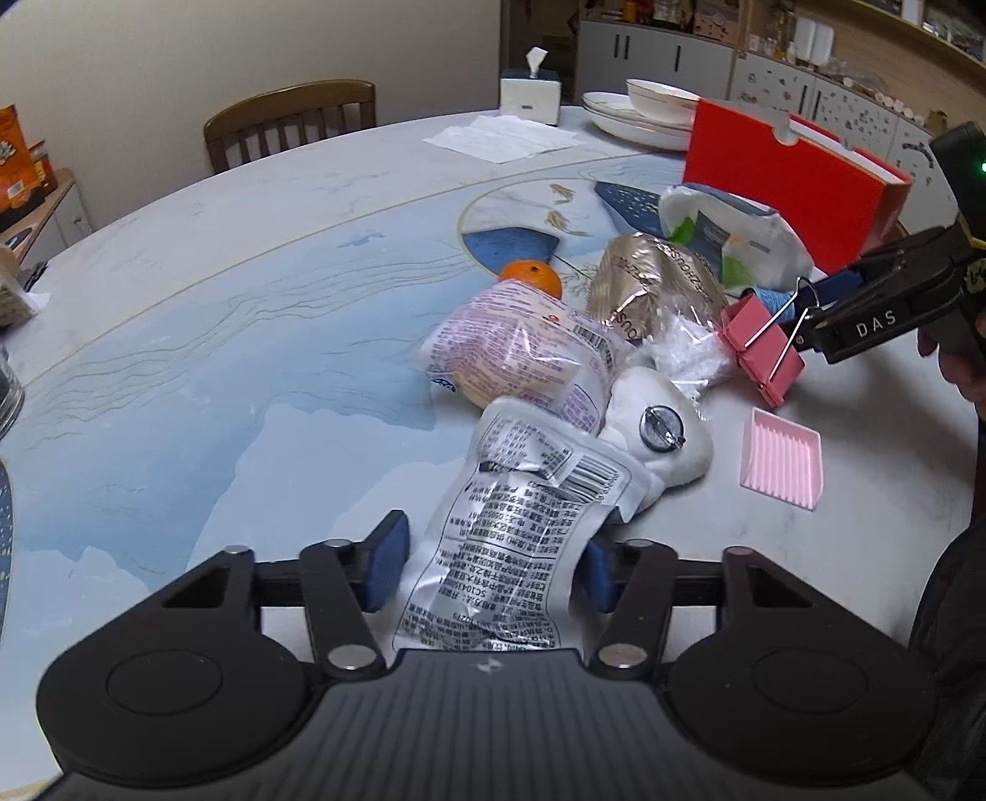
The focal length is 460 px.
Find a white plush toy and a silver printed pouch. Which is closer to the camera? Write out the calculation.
White plush toy: pixel (666, 438), depth: about 17.0 cm
Silver printed pouch: pixel (512, 543), depth: about 13.3 cm
Compare the depths: 13.3 < 17.0
Answer: silver printed pouch
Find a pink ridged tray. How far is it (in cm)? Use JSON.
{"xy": [783, 459], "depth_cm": 19.1}
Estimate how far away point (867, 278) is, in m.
0.212
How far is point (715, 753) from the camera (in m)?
0.038
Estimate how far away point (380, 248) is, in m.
0.319
